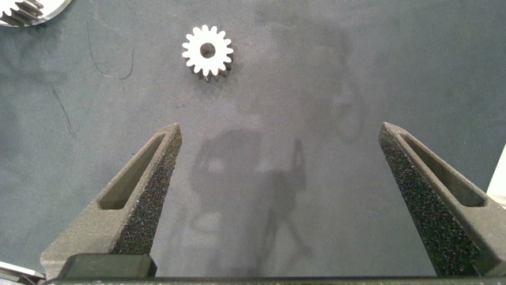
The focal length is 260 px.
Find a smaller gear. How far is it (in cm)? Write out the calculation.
Location: (208, 51)
Endpoints: (189, 34), (225, 65)
Size in the image = sqrt((225 - 189)^2 + (65 - 34)^2) = 48 px
Physical size ≈ 4.6 cm
Distance from the camera = focal length * physical size / size in the image = 260 * 4.6 / 48 = 24.9 cm
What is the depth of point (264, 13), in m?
0.286
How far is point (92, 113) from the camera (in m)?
0.277
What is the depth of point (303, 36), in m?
0.290
